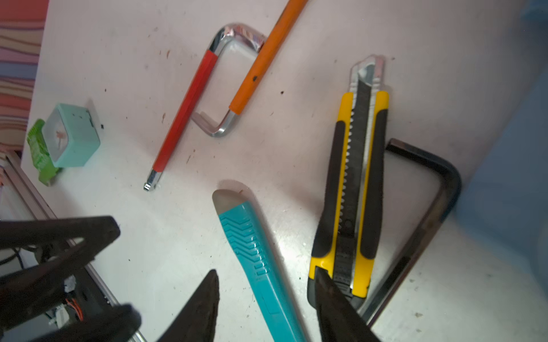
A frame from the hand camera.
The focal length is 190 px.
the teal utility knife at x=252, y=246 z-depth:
6.1in.
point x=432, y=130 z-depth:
4.7in.
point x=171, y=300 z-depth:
8.4in.
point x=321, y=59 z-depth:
5.7in.
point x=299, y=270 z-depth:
6.1in.
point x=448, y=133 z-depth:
4.6in.
